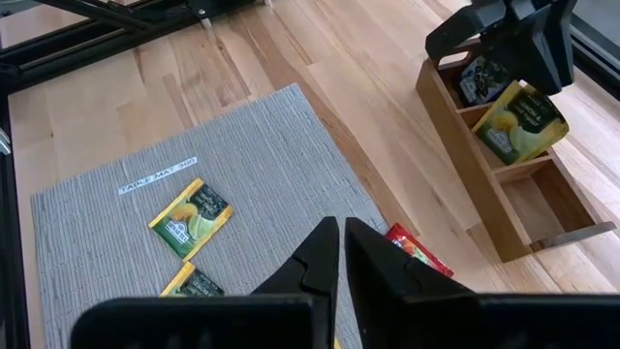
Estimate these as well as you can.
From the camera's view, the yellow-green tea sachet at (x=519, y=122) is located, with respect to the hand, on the right.
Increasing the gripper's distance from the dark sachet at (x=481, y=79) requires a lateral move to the left.
